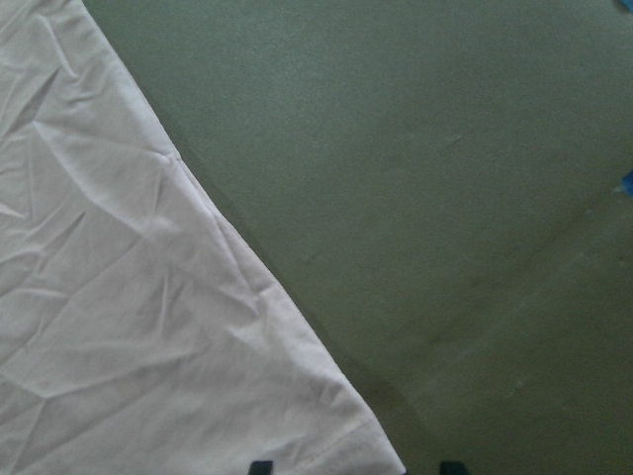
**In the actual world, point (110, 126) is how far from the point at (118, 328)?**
9.0 cm

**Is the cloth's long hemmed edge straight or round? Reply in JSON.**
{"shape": "straight"}

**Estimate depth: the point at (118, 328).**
18.4 cm

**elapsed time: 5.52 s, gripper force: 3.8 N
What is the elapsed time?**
The elapsed time is 5.52 s.

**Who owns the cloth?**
Can't tell from the photo.

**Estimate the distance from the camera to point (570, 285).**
15.9 cm

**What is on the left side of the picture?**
It is a wrinkled, pale piece of cloth.

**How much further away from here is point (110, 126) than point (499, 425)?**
5.2 cm

